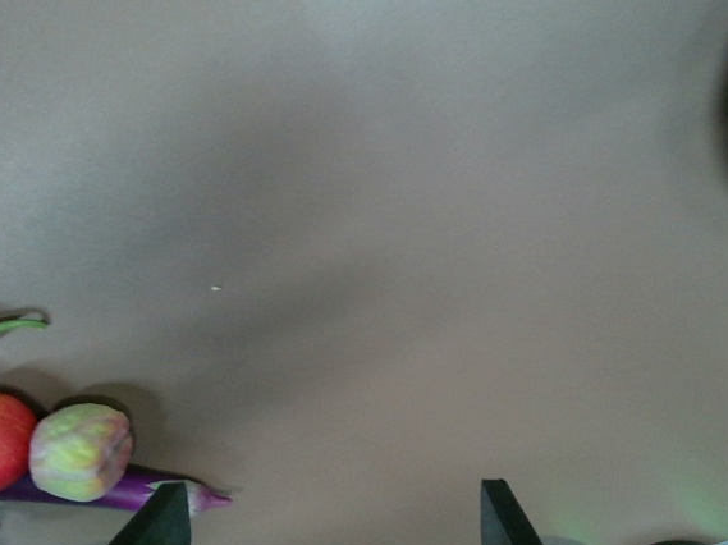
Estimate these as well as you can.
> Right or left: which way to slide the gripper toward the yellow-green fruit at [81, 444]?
left
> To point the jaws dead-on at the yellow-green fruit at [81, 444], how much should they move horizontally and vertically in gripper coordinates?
left by 0.207 m; down by 0.069 m
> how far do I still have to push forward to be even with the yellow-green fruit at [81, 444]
about 0.209 m
